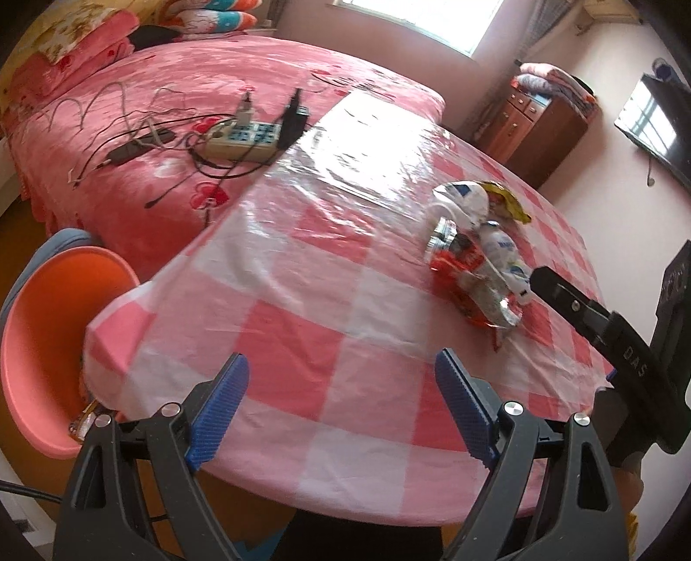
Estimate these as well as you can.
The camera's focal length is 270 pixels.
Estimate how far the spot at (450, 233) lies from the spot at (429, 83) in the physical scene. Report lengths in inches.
It's about 100.7 in.
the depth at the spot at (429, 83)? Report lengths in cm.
189.1 cm, roughly.
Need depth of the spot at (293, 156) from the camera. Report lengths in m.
0.238 m.
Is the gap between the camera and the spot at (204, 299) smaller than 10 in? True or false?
true
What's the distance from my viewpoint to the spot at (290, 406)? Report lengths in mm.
125 mm.
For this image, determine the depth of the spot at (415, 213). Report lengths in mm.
I'd estimate 248 mm.
